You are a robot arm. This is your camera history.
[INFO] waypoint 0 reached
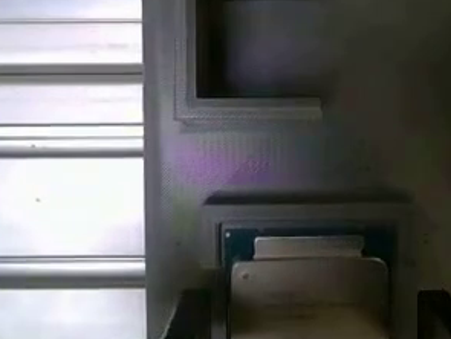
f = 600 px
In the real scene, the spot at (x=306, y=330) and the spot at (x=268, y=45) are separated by 7.7cm, point to point.
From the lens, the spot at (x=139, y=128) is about 17.8cm away.
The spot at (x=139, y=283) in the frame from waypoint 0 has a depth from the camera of 18.4cm.
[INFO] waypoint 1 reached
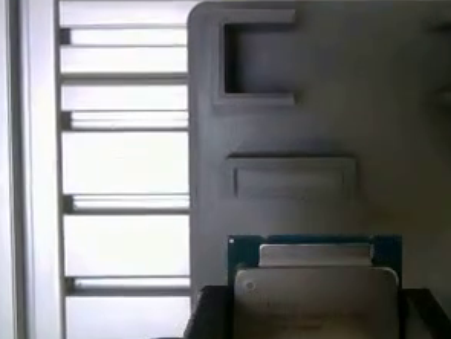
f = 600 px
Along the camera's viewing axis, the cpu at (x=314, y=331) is 14.1cm out.
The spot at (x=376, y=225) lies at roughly 27.4cm from the camera.
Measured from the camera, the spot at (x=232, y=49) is 26.8cm away.
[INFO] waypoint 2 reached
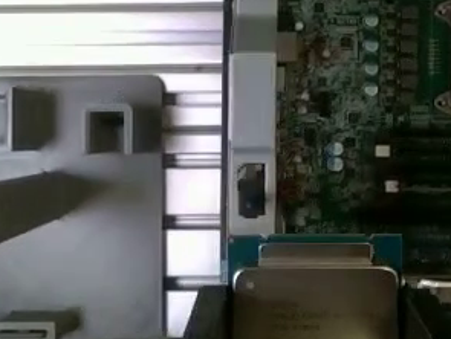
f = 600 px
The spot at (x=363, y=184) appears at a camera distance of 36.5cm.
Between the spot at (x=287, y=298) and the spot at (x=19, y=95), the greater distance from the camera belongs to the spot at (x=19, y=95).
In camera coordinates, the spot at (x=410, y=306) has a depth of 13.5cm.
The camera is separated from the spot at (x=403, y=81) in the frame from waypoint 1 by 26.4cm.
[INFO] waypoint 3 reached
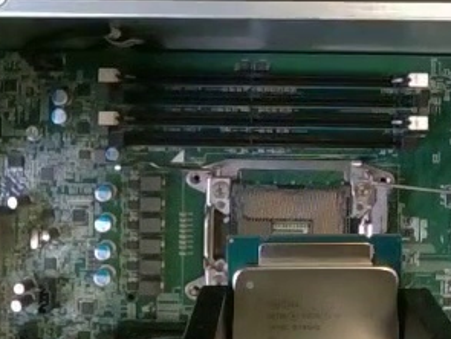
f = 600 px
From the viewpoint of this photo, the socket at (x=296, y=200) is 29.8cm away.
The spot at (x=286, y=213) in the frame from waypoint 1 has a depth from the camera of 27.0cm.
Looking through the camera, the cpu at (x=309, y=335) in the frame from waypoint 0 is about 15.9cm away.
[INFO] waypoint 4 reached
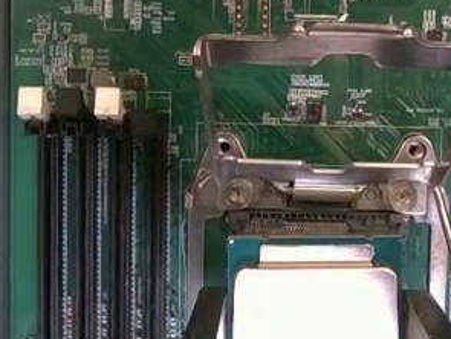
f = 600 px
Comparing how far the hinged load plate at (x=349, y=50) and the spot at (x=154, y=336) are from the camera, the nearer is the hinged load plate at (x=349, y=50).
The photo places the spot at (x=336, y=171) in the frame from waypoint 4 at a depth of 16.8cm.
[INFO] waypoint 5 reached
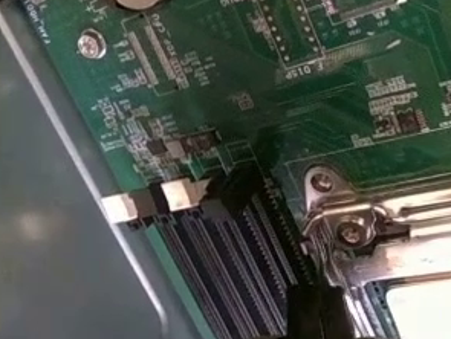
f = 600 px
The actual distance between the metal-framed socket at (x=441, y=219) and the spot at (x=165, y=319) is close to 9.6cm.
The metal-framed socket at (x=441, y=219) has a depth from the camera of 13.8cm.
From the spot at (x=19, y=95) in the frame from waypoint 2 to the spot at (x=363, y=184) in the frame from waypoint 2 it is 21.0cm.
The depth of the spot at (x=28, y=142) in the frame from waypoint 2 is 37.0cm.
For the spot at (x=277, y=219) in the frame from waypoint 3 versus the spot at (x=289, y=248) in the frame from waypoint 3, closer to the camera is the spot at (x=289, y=248) in the frame from waypoint 3.
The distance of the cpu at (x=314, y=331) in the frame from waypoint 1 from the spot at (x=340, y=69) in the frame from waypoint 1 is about 15.3cm.
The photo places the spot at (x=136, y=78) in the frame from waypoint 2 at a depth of 38.3cm.
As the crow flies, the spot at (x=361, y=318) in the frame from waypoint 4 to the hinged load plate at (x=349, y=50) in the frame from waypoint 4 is 6.4cm.
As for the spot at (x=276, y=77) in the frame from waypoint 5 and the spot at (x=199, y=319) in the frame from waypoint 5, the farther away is the spot at (x=199, y=319) in the frame from waypoint 5.
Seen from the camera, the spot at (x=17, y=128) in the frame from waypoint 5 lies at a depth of 16.1cm.
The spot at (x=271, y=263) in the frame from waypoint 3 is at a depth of 14.6cm.
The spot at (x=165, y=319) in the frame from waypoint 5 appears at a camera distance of 19.5cm.
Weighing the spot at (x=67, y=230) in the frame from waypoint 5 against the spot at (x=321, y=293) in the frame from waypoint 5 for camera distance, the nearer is the spot at (x=321, y=293) in the frame from waypoint 5.
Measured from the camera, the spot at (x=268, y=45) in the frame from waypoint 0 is 16.6cm away.
